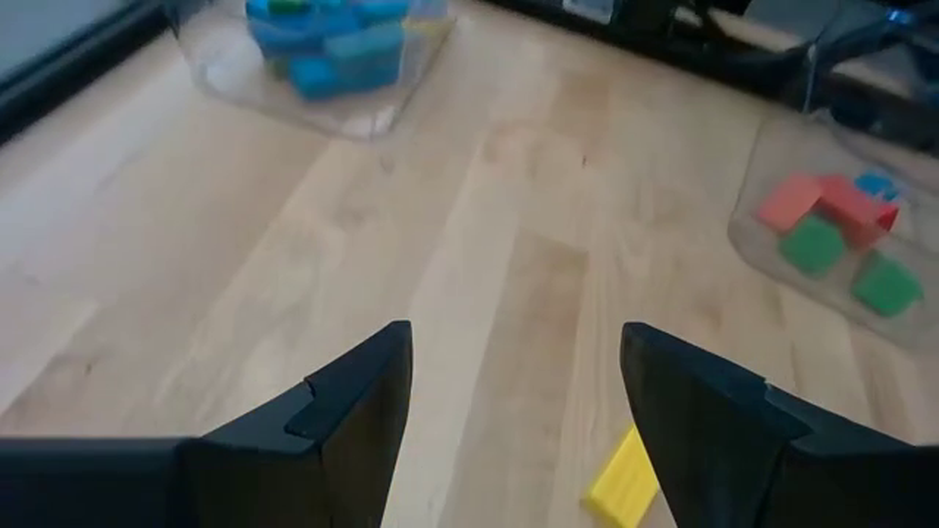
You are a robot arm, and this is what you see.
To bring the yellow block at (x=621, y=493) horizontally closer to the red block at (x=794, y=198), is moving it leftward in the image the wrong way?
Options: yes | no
yes
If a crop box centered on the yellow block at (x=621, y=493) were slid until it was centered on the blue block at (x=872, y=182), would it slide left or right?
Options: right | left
right
